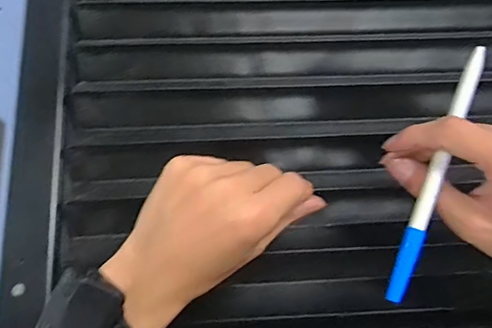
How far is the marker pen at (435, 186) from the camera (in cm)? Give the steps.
Edge pixels: (479, 46), (392, 303)
True size across the line of sight: about 17.1 cm
Apparent size = sqrt((479 - 392)^2 + (303 - 46)^2) = 271 px
Focal length: about 480 px
Depth = focal length * true size / apparent size = 480 * 17.1 / 271 = 30.3 cm
